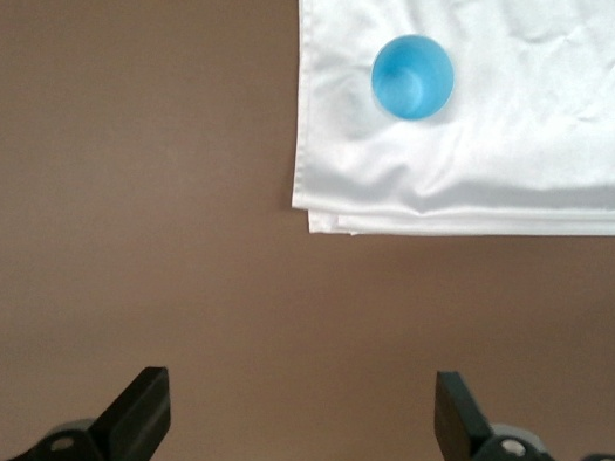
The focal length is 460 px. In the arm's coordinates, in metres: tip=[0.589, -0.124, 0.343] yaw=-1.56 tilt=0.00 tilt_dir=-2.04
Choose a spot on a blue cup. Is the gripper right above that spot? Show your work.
Blue cup: pixel (412, 69)
Going straight down, the gripper lands at: (321, 248)
Offset right in the picture ≈ 0.098 m
Offset up in the picture ≈ 0.186 m
Picture right, in the arm's axes = (cos(yaw), sin(yaw)) = (cos(-1.56), sin(-1.56)) = (0.011, -1.000)
Picture up, in the arm's axes = (-sin(yaw), cos(yaw)) = (1.000, 0.011)
Move = offset right × picture right + offset up × picture up = 0.098 × (0.011, -1.000) + 0.186 × (1.000, 0.011) = (0.187, -0.096) m
New position = tip + move = (0.589, -0.124) + (0.187, -0.096) = (0.776, -0.220) m
Distance to move = √(0.187² + (-0.096)²) = 0.210 m
Lined up (within 0.02 m)? 0.210 ≥ 0.02, so no
